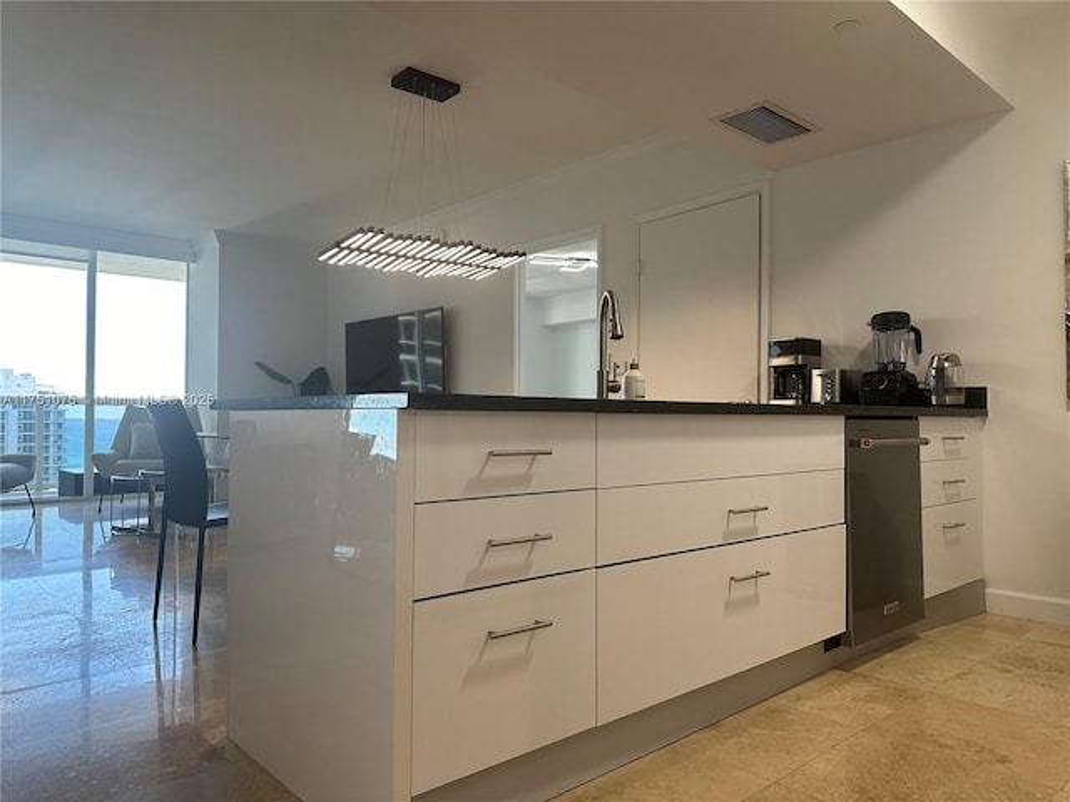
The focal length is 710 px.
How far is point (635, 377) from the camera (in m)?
2.588
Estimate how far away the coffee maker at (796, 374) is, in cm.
357.0
